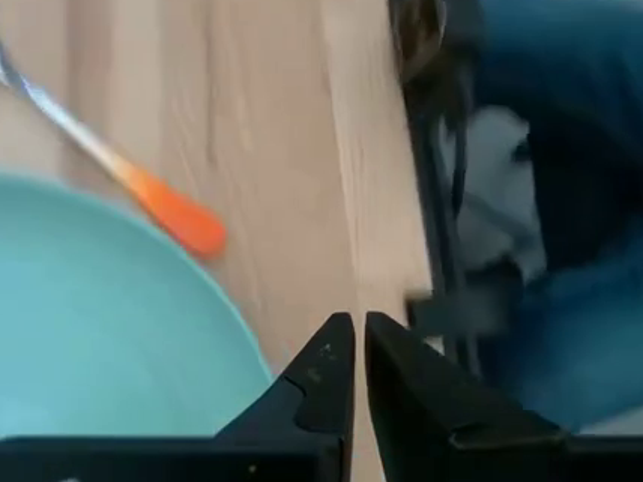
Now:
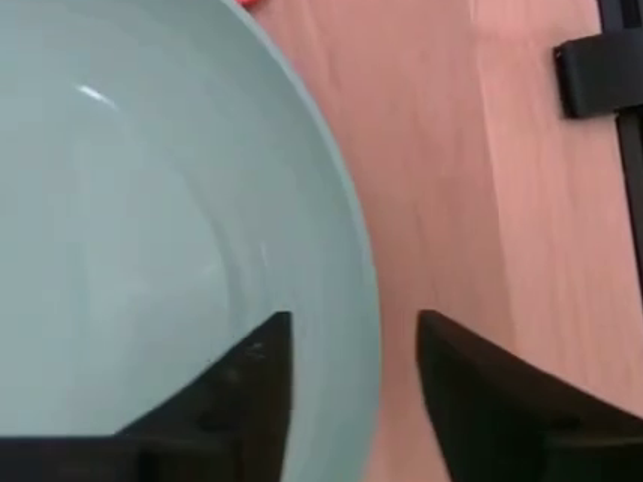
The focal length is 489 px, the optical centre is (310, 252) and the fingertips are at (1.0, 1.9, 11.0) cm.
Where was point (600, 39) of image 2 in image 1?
[432, 297]
